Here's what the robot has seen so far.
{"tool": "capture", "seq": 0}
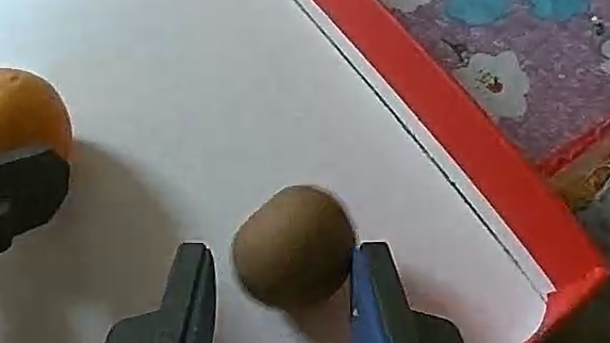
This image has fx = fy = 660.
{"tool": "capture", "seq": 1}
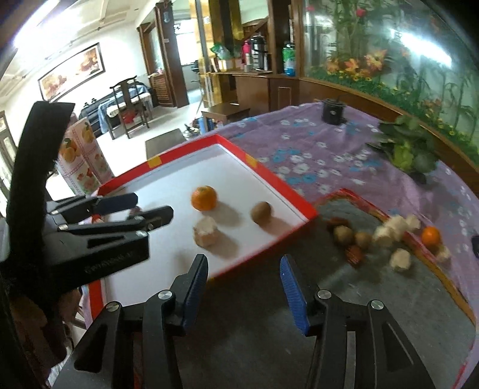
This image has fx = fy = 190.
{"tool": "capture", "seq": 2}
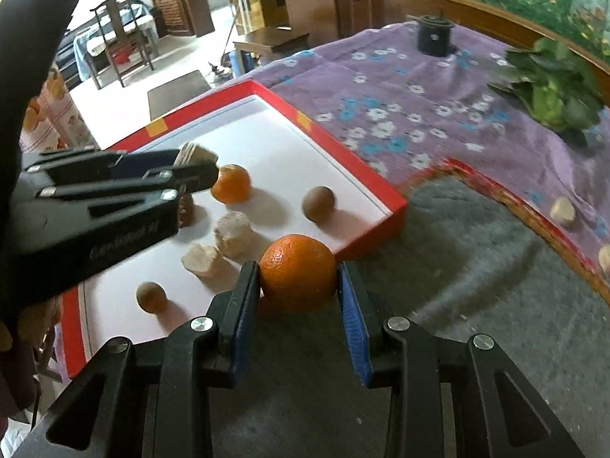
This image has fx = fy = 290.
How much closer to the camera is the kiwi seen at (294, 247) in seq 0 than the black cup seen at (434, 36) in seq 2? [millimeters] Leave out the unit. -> 256
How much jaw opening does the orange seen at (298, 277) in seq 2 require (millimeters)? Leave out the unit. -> 32
